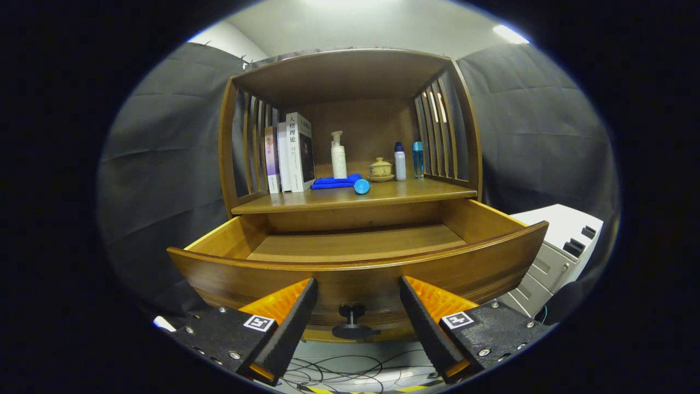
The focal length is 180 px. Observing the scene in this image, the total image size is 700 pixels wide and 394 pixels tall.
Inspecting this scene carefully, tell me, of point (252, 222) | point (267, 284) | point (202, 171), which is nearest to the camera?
point (267, 284)

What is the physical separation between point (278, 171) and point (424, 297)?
0.53 metres

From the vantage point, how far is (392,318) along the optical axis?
15.2 centimetres

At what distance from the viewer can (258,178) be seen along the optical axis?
461 millimetres

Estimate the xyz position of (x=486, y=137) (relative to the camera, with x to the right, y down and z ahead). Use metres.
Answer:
(0.835, -0.487, 0.823)

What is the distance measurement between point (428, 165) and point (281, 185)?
505 mm

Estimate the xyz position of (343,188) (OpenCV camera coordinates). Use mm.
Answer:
(-28, -49, 482)

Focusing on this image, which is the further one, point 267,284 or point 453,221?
point 453,221

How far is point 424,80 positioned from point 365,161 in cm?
40.0

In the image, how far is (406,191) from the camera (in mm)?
377

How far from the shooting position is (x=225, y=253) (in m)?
0.26

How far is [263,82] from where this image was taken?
323mm

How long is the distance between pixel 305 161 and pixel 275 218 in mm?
223

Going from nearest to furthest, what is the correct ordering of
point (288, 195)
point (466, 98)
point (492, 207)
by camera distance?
point (466, 98) → point (288, 195) → point (492, 207)

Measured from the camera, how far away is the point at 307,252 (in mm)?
357

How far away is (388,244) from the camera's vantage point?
36.5 centimetres

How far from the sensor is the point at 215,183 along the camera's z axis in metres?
0.77

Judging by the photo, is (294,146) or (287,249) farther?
(294,146)

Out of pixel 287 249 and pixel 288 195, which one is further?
pixel 288 195

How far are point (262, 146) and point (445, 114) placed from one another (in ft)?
1.75

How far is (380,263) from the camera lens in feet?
0.46

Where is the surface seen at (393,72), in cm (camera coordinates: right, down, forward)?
(10.8, -41.6, 35.2)

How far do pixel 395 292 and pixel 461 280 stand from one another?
7.2 centimetres
